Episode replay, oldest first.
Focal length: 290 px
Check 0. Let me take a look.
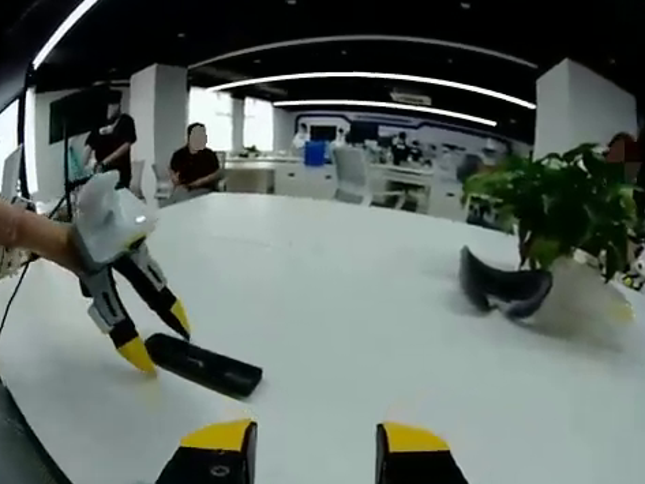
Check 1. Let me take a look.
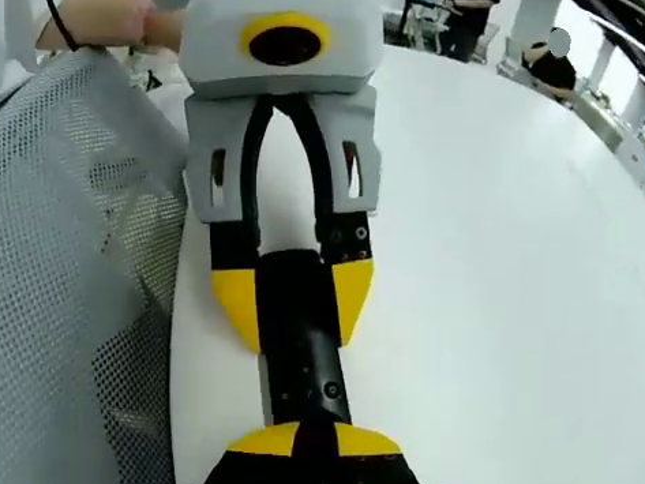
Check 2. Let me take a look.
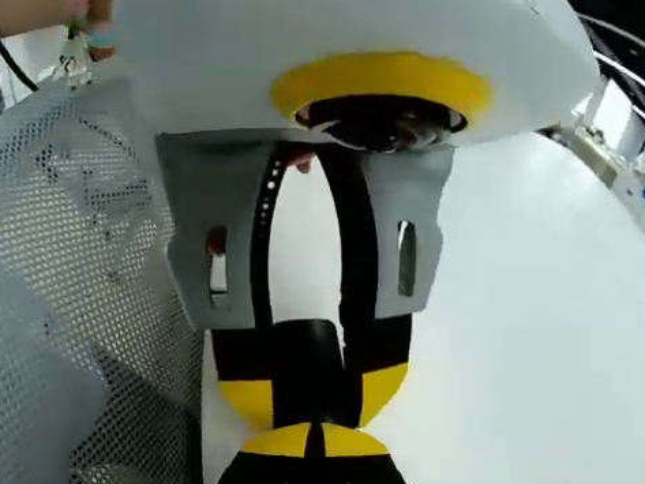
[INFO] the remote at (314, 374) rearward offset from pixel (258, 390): 1.0 inches
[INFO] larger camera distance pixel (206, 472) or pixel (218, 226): pixel (206, 472)
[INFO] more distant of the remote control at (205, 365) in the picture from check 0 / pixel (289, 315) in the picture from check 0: pixel (289, 315) in the picture from check 0
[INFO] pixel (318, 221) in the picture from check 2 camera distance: 9.2 inches
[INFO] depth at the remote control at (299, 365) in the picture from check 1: 5.1 inches
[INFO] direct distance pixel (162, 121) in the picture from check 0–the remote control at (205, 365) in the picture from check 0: 163.0 inches
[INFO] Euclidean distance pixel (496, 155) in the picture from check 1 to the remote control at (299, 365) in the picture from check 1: 13.4 inches
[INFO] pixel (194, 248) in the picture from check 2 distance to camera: 3.1 inches
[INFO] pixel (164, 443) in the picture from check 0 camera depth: 6.7 inches
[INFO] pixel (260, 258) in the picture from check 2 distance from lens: 3.5 inches
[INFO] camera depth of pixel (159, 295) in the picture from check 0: 10.8 inches
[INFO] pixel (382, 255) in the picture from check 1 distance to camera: 7.6 inches
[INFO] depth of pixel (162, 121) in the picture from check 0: 130.8 inches
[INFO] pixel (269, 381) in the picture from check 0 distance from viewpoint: 10.3 inches
